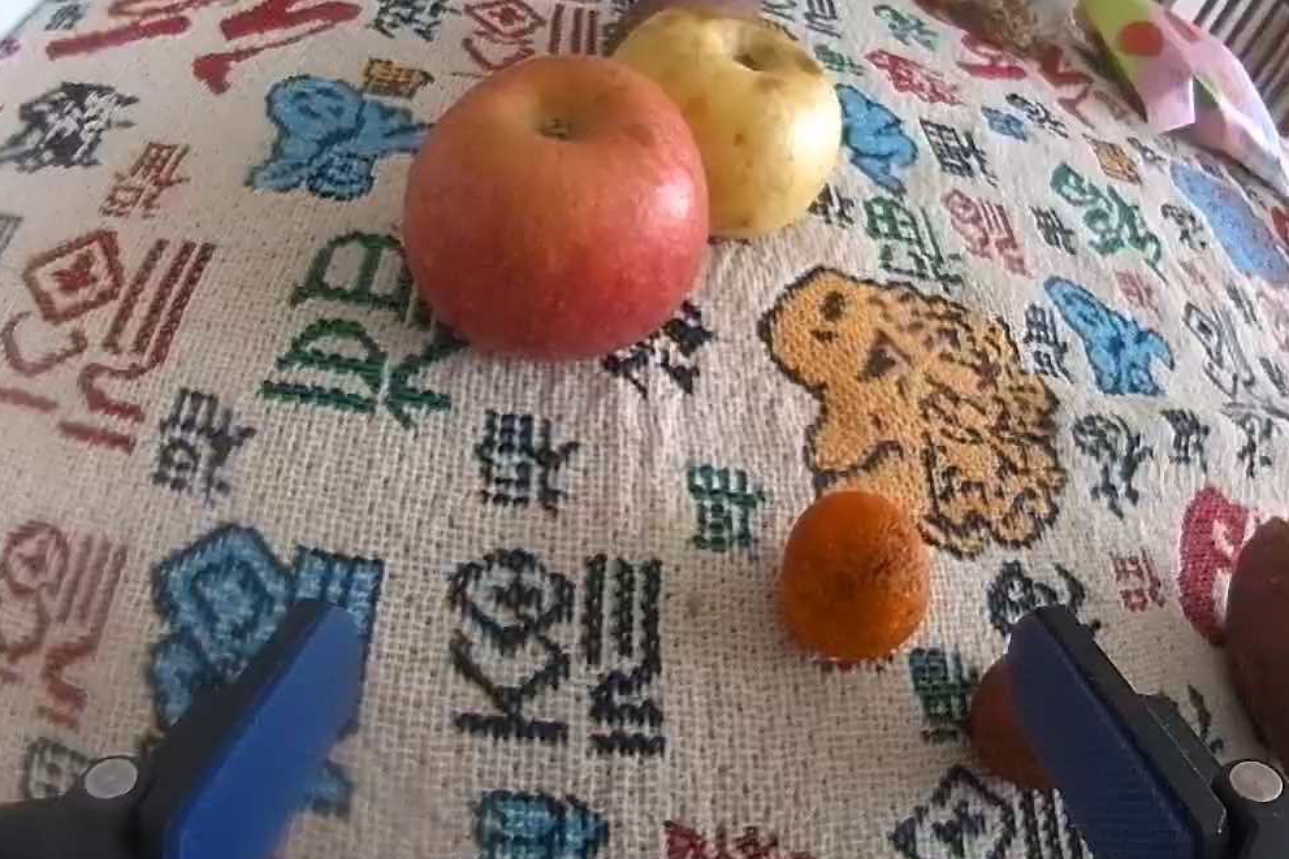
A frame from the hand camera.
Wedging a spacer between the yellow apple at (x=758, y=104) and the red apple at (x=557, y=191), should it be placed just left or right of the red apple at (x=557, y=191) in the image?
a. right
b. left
a
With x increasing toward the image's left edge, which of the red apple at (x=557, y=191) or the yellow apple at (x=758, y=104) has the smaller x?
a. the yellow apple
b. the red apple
a
